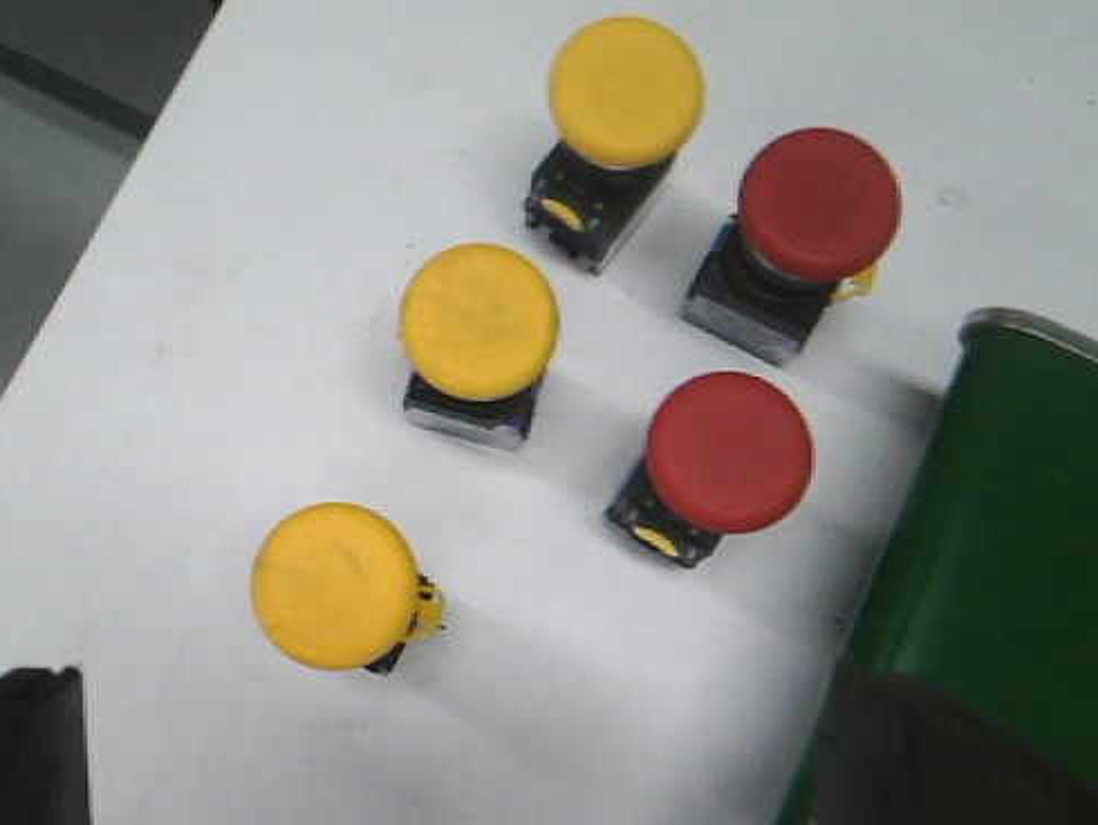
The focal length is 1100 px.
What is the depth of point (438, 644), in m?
0.319
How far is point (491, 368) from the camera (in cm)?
25.6
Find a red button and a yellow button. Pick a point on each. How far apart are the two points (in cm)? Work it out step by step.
Red button: pixel (731, 442), depth ≈ 25.3 cm
Yellow button: pixel (626, 79), depth ≈ 26.8 cm
Gap across the image ≈ 9.2 cm
Depth gap = 26.8 − 25.3 = 1.5 cm
Distance = √(gap across the image² + depth gap²) = √(9.2² + 1.5²) = 9.3 cm
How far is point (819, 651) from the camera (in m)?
0.319
